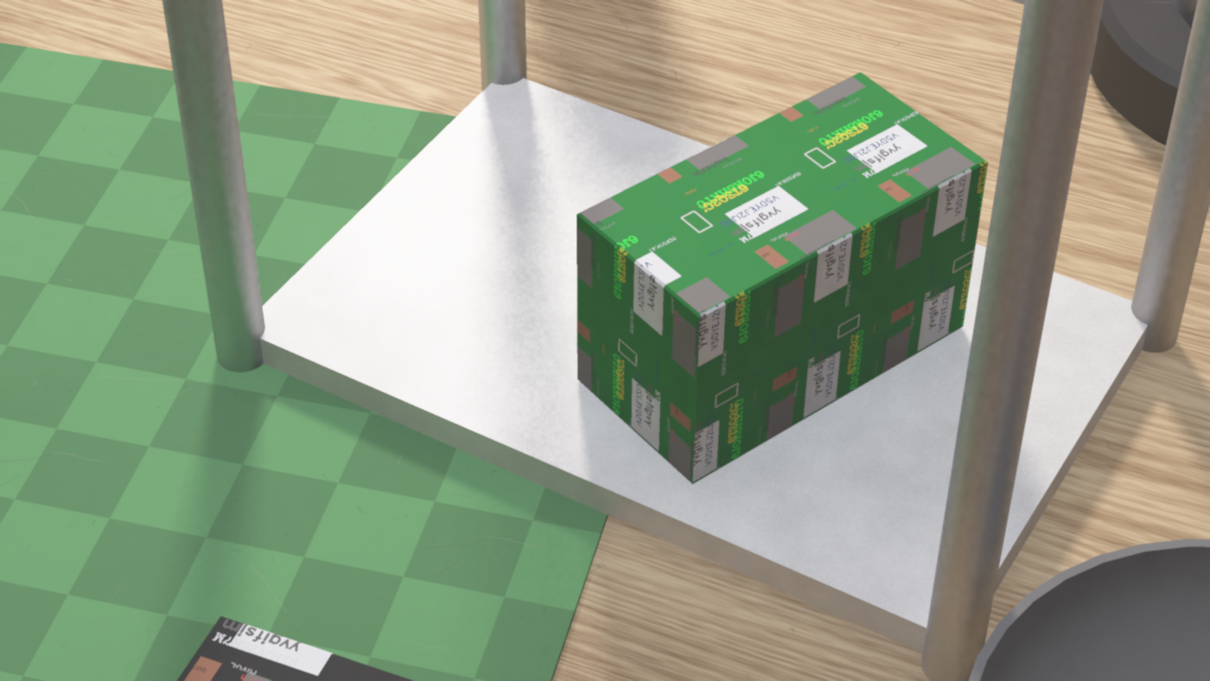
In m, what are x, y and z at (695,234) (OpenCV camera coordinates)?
(0.028, -0.033, 0.726)

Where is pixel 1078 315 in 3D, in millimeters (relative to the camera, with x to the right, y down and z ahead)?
(165, -9, 810)

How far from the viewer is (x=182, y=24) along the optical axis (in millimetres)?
703

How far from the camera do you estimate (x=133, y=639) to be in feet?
2.358

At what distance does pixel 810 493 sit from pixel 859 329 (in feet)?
0.187

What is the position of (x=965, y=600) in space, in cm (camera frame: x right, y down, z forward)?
(10.5, 7.6, 67.8)

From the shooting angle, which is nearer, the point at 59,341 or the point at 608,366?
the point at 608,366

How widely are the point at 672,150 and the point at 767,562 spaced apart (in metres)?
0.204

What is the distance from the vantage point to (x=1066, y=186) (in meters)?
0.574

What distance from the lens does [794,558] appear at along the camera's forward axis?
0.728m

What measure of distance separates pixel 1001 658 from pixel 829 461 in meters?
0.111

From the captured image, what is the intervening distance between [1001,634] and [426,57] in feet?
1.267

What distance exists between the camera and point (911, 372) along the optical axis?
78.9 centimetres

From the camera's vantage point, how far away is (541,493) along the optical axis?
76.4cm

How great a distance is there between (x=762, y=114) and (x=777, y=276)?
0.699 ft

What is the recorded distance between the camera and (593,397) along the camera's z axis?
779 millimetres

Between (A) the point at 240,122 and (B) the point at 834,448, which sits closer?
(B) the point at 834,448

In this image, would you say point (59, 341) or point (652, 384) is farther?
point (59, 341)

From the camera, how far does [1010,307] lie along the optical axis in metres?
0.598

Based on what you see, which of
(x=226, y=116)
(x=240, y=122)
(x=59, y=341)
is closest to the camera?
(x=226, y=116)

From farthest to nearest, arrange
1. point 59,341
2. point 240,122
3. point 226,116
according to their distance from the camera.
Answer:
1. point 240,122
2. point 59,341
3. point 226,116

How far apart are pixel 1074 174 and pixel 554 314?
0.219m

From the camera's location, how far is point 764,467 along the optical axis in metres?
0.756
